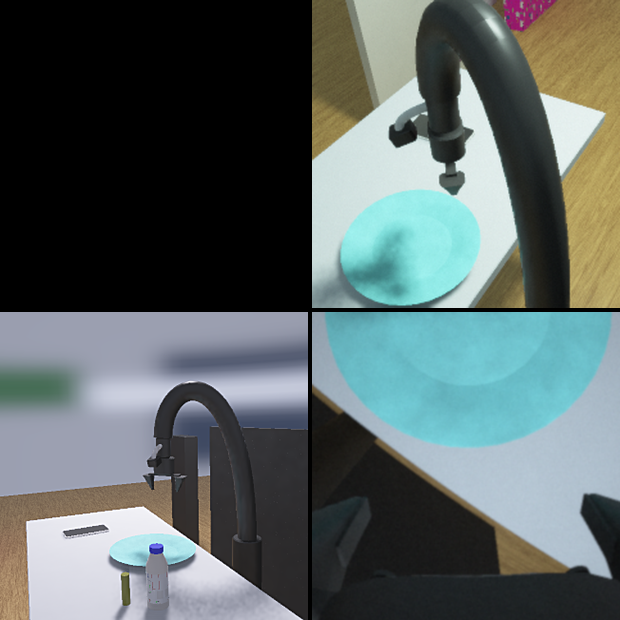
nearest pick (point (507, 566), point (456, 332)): point (456, 332)
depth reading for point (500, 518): 31.8 cm
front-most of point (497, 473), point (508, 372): point (508, 372)
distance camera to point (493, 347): 23.6 cm
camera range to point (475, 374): 24.7 cm
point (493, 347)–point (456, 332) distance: 3.5 cm
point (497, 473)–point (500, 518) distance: 5.7 cm
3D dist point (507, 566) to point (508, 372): 114.3 cm
